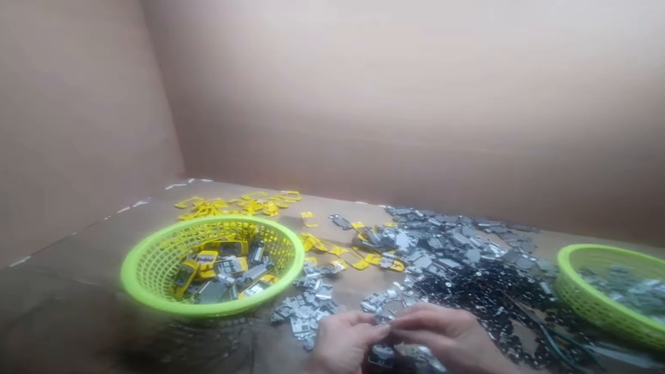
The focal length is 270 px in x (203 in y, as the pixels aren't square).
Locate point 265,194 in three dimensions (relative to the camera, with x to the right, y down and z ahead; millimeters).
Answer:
(-174, 28, 691)

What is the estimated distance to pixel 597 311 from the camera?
351 millimetres

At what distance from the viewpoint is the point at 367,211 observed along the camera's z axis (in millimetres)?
657

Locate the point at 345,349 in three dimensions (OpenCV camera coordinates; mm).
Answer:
(12, 187, 206)

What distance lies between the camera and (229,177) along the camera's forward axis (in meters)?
0.726

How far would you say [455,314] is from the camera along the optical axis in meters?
0.238

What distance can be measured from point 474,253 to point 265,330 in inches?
15.56

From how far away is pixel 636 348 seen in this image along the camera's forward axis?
35.1cm

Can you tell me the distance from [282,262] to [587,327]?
0.461m

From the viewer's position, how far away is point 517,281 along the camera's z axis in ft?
1.443

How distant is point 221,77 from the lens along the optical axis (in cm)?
63.0

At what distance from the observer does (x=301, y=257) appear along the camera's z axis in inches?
13.57

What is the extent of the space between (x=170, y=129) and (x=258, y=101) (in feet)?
0.756

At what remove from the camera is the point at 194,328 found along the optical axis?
289 mm

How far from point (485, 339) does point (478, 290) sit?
0.214 metres

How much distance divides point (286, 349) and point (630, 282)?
0.580m

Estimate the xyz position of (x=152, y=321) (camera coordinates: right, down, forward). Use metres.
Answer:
(-0.229, 0.225, 0.293)
